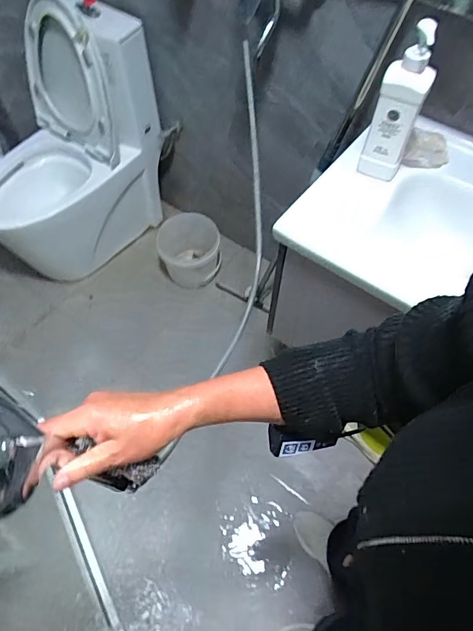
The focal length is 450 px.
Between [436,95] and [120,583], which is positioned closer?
[436,95]

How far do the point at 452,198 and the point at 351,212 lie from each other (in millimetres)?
216

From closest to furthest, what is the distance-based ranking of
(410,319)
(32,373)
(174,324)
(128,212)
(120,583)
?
(410,319), (120,583), (32,373), (174,324), (128,212)

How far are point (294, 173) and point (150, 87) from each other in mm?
567

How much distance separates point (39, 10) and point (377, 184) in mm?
1111

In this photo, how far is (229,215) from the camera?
1.770 metres

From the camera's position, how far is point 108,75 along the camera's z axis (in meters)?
1.379

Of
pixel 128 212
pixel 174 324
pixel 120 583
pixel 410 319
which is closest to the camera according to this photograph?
pixel 410 319

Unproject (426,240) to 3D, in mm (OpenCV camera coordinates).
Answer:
(408, -162, 971)

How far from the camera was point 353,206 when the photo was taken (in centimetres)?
97.5

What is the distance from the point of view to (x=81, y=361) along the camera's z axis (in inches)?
64.07

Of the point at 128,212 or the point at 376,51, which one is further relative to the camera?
the point at 128,212

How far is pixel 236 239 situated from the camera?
6.037 feet

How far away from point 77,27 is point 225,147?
55.3 centimetres

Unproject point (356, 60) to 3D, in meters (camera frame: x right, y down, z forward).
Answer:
(0.275, -0.585, 1.038)

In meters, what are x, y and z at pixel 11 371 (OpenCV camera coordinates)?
(-0.761, 0.190, 1.522)

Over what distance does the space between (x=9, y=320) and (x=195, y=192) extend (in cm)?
86.9

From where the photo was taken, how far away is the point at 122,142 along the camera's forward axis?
157.0 centimetres

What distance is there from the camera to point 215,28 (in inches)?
49.98

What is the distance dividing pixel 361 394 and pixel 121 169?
142.5cm

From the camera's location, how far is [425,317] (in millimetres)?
391

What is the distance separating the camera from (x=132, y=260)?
1.845m

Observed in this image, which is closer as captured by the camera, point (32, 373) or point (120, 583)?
point (120, 583)
